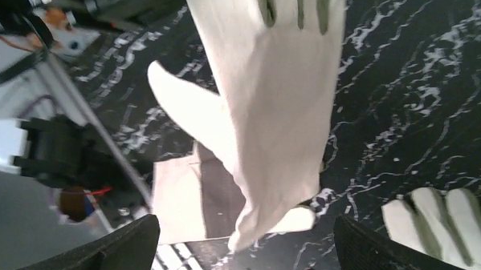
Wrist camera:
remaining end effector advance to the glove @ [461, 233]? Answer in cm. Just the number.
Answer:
10.3
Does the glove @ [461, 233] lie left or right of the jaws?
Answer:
right
